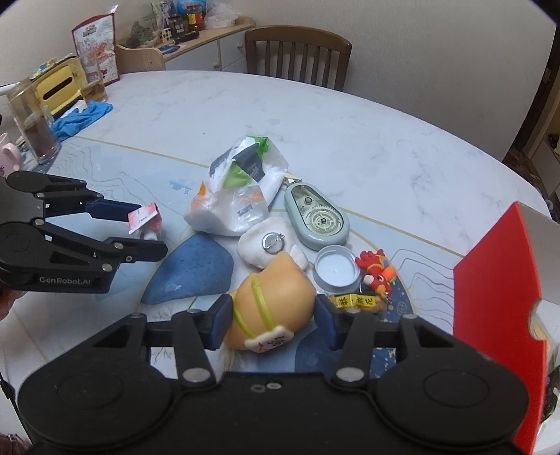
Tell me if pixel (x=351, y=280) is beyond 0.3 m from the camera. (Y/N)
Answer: N
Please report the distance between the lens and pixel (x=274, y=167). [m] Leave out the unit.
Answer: 0.28
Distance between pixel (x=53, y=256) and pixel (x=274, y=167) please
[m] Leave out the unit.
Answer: 0.23
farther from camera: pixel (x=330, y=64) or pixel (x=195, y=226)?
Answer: pixel (x=330, y=64)
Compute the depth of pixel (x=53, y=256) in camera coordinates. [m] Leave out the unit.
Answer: 0.11
